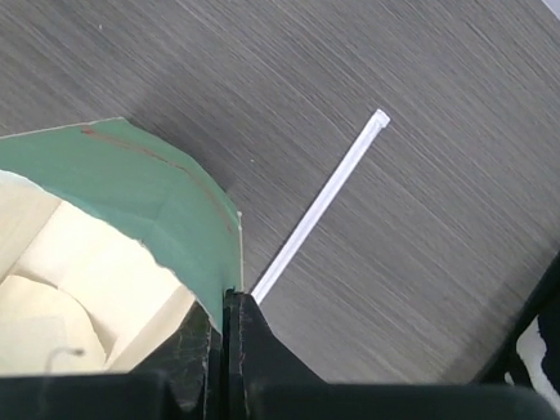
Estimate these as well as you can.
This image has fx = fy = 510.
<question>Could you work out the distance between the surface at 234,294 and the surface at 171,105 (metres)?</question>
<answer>Close to 0.292 m.</answer>
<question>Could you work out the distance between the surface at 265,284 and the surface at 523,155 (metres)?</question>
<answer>Close to 0.256 m.</answer>
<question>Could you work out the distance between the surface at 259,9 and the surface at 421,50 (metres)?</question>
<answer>Close to 0.140 m.</answer>
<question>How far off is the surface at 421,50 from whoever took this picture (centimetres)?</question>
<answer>Close to 43.8 cm.</answer>
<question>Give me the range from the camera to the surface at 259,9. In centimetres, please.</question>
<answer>I'd estimate 40.6 cm.</answer>
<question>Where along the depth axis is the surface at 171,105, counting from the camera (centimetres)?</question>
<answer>I'd say 39.7 cm.</answer>
